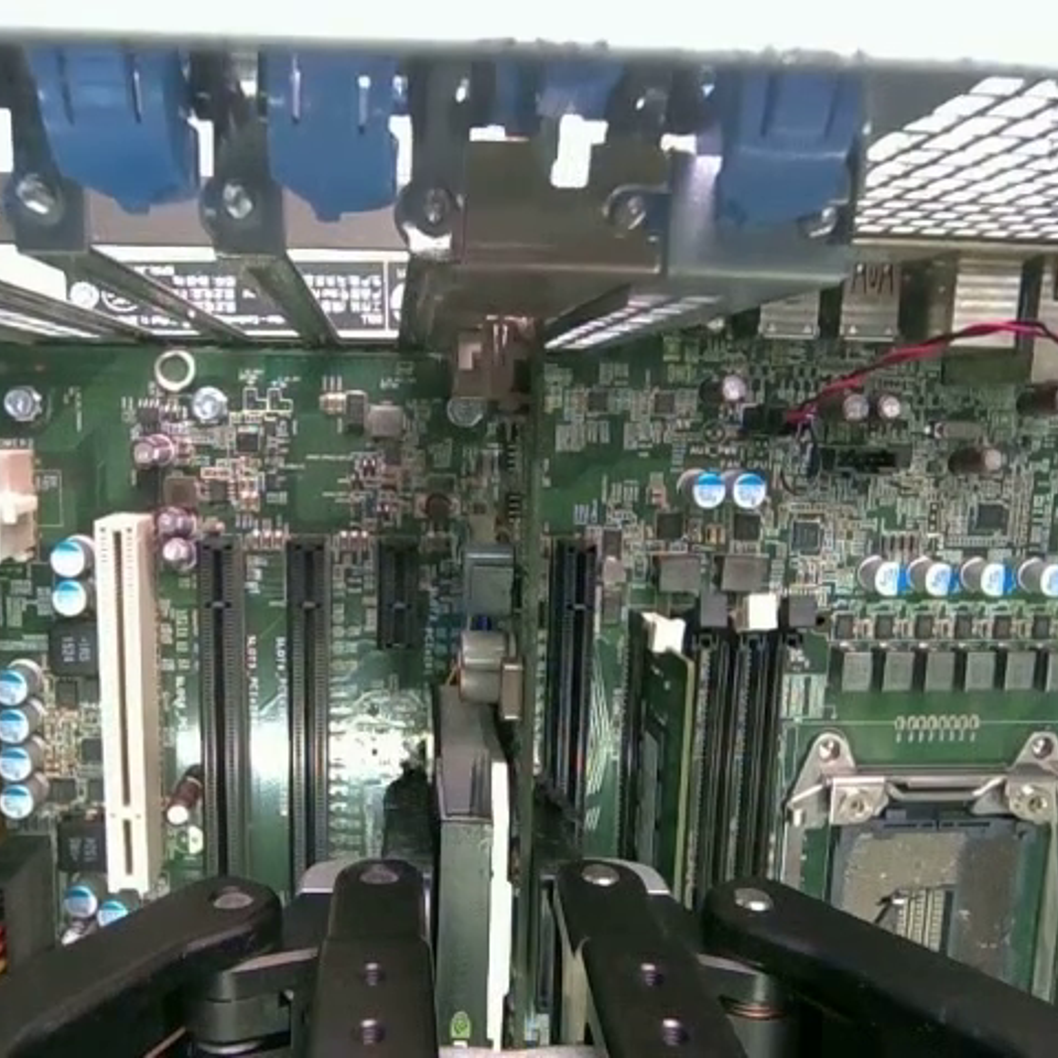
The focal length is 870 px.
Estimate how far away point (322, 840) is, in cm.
21.2
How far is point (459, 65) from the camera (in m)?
0.081
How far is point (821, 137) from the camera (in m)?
0.077
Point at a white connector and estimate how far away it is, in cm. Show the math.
Location: (122, 538)
Opposite edges: (123, 514), (138, 890)
Size in pixels = sqrt((138 - 123)^2 + (890 - 514)^2) = 376 px
True size: about 8.7 cm
Distance = focal length * true size / size in pixels = 870 * 8.7 / 376 = 20.1 cm
